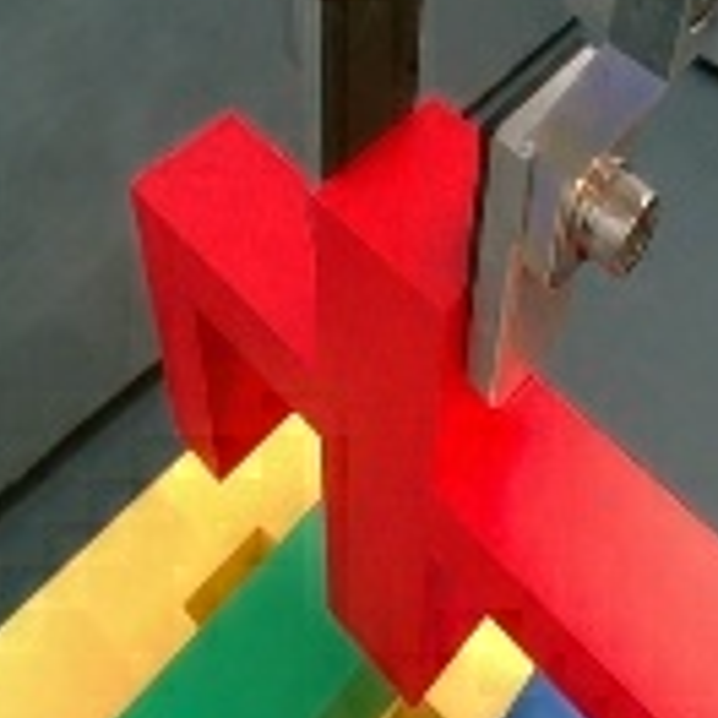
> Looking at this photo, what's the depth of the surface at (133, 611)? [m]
From the lens, the surface at (133, 611) is about 0.26 metres away.
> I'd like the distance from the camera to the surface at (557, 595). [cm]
The surface at (557, 595) lies at roughly 14 centimetres from the camera.
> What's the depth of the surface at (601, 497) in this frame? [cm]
The surface at (601, 497) appears at a camera distance of 15 centimetres.
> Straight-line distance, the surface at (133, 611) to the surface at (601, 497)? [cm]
distance from the surface at (133, 611) to the surface at (601, 497) is roughly 16 centimetres
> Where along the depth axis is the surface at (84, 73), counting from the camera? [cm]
The range from the camera to the surface at (84, 73) is 38 centimetres.
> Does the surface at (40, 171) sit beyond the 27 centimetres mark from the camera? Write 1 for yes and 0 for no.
1
